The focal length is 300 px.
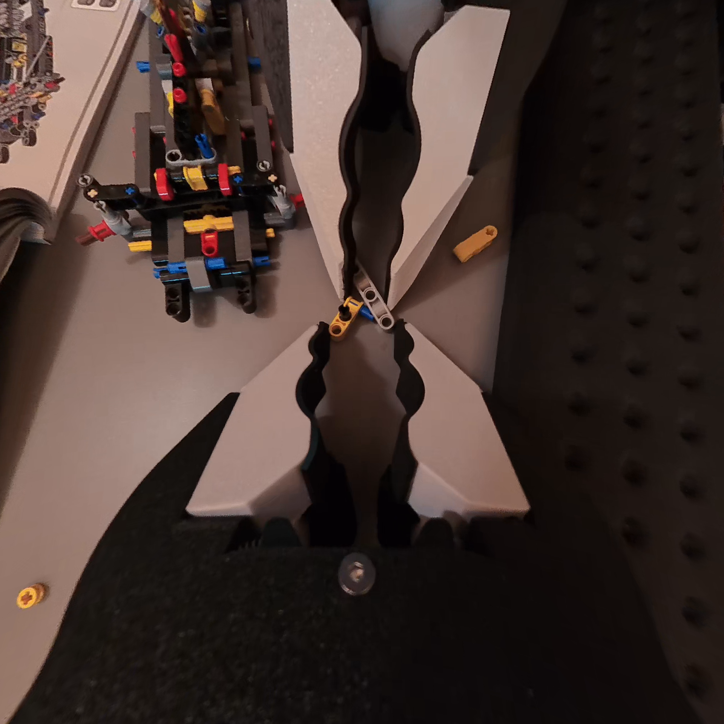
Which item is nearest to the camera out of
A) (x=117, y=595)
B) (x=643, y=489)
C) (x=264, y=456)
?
(x=117, y=595)

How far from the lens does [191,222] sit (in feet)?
0.506

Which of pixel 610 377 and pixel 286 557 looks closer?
pixel 286 557

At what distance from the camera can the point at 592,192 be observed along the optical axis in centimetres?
14.6

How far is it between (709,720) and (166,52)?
393mm

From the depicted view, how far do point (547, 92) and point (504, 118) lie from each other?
4.35 inches

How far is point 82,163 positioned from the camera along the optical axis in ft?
0.571

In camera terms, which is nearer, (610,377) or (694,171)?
(610,377)

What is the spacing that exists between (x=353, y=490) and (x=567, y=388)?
102 millimetres

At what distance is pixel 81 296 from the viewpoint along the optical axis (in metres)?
0.157

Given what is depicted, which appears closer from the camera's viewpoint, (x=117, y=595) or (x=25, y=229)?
(x=117, y=595)

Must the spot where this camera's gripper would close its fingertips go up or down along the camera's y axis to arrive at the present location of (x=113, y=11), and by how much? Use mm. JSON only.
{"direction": "up", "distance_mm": 213}

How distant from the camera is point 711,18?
171 mm

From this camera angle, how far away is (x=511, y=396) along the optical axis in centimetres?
13.2

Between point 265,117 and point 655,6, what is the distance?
23.1 cm

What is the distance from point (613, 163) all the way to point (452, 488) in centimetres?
18.3

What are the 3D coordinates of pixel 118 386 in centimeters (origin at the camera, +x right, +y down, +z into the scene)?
(-11.8, 1.2, 14.7)

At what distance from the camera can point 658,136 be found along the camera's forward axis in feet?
0.503

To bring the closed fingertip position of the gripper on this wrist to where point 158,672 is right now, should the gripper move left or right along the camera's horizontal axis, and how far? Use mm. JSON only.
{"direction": "left", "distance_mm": 27}

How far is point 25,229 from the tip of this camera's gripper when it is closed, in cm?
18.4

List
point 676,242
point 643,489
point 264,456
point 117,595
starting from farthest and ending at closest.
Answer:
point 676,242, point 643,489, point 264,456, point 117,595

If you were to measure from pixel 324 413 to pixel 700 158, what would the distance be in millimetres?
224

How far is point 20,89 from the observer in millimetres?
181

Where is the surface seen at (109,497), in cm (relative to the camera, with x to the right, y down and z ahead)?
(-11.3, 6.1, 13.7)

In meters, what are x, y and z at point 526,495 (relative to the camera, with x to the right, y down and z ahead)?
(0.036, 0.029, 0.066)

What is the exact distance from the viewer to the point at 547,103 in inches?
6.46

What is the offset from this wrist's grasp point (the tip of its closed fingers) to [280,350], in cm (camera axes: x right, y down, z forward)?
(-4.1, 0.8, -0.1)
